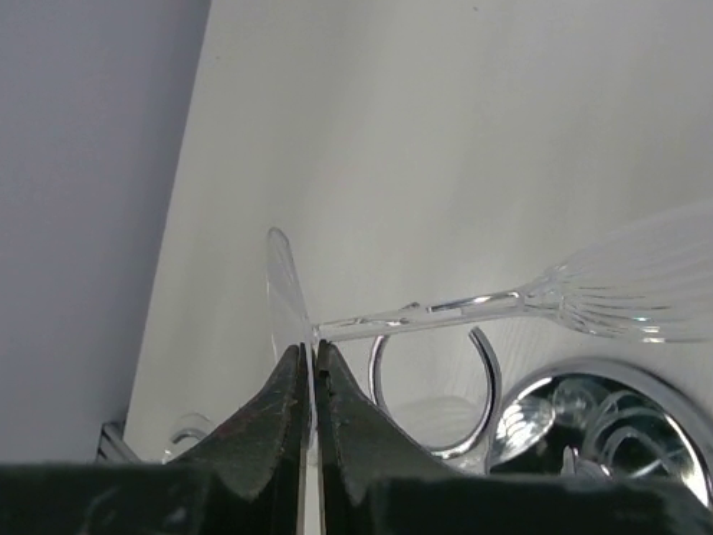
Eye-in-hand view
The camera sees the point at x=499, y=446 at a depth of 38.6 cm.
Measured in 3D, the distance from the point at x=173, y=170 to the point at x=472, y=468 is 60.3 cm.
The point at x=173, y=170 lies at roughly 80.9 cm from the camera.
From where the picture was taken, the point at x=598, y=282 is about 36.9 cm away.
